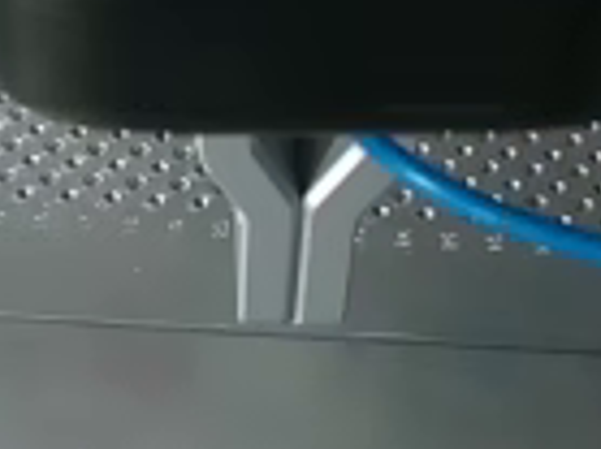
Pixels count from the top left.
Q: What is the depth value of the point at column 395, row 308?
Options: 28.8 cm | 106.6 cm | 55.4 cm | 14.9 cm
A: 55.4 cm
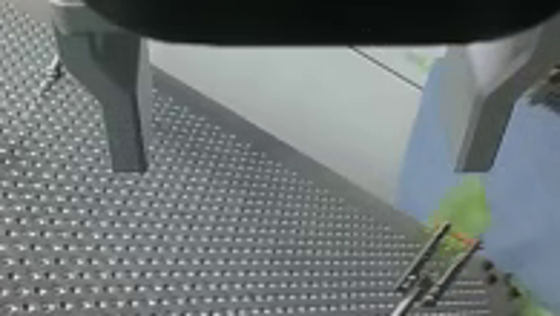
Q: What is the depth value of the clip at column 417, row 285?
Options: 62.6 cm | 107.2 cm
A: 62.6 cm
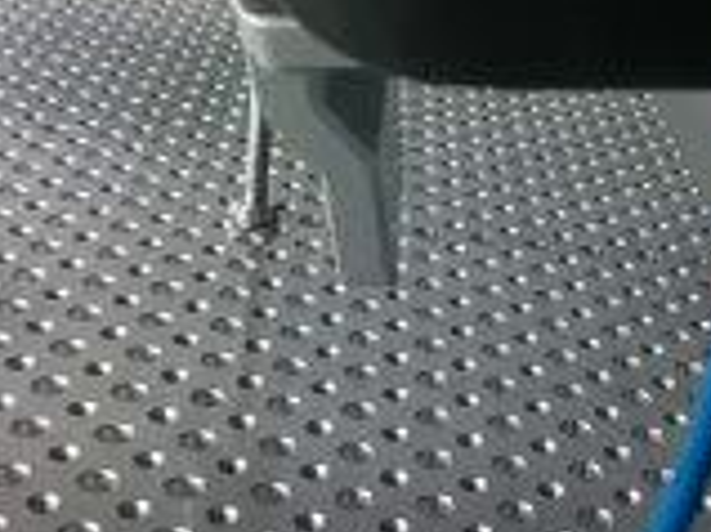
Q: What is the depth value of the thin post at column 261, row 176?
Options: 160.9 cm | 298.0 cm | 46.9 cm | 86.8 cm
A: 46.9 cm
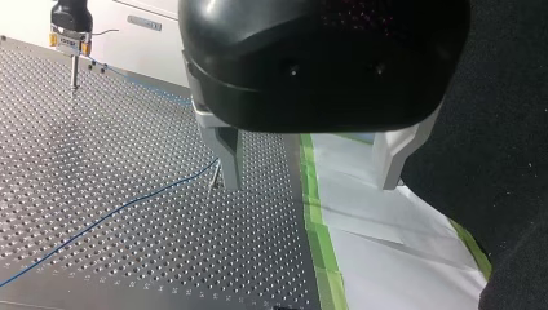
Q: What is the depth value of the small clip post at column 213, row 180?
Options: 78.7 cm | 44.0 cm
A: 78.7 cm
